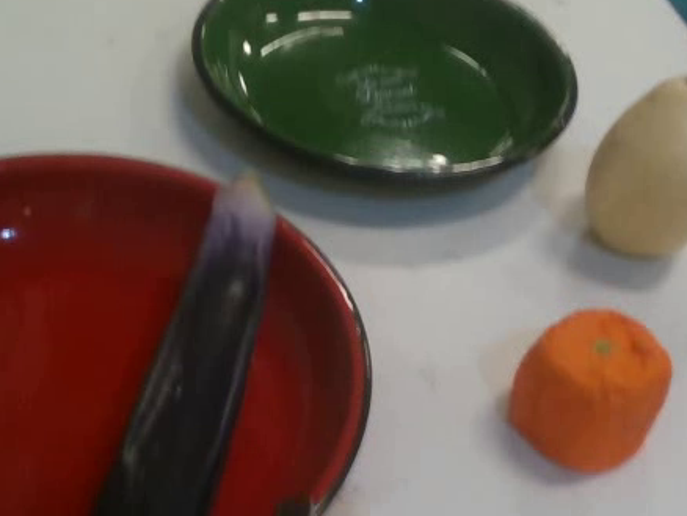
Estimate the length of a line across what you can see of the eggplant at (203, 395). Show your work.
Physical size ≈ 3.5 cm
Edges: (148, 377), (239, 407)
Apparent size = √((239 − 148)² + (407 − 377)²) = 96 px
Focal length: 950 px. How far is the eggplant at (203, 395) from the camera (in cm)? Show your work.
Depth = focal length × physical size ÷ apparent size = 950 × 3.5 ÷ 96 = 34.6 cm
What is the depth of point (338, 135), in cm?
53.9
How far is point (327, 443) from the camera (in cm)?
37.1
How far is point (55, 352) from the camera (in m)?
0.412
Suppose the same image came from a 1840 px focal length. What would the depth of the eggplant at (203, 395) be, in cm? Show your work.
Depth = focal length × physical size ÷ apparent size = 1840 × 3.5 ÷ 96 = 67.1 cm
